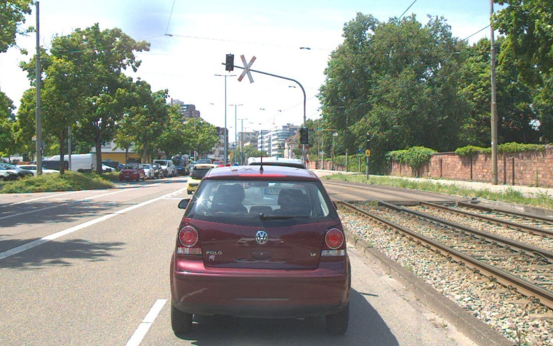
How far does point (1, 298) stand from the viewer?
683 centimetres

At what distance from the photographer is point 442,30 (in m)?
70.9

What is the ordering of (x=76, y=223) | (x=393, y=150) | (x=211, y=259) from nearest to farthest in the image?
(x=211, y=259), (x=76, y=223), (x=393, y=150)

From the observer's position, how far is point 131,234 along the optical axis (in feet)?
42.9

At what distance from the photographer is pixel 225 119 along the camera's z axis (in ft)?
213

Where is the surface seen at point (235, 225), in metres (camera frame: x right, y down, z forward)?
(-0.34, 0.42, 5.21)

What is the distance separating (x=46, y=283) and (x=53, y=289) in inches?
19.3

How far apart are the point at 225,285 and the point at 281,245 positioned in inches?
21.9

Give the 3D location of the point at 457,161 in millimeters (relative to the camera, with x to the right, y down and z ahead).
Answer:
(13092, -753, 45323)

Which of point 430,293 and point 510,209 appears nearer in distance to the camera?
point 430,293

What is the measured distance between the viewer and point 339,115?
2960 inches

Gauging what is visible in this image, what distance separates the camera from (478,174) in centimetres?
4130

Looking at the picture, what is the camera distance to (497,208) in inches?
811

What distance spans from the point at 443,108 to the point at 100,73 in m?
43.5

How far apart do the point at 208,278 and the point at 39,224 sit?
11.3 meters

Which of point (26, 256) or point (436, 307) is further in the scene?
point (26, 256)

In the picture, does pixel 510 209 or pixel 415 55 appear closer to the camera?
pixel 510 209

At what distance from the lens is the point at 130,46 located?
49.1 meters

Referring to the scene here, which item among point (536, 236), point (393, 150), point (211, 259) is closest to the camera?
point (211, 259)

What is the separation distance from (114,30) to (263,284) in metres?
47.3

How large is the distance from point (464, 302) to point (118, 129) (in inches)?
1887

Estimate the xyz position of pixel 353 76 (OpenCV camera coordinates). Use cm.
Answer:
(889, -1062, 7214)

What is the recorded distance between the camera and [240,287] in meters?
5.11
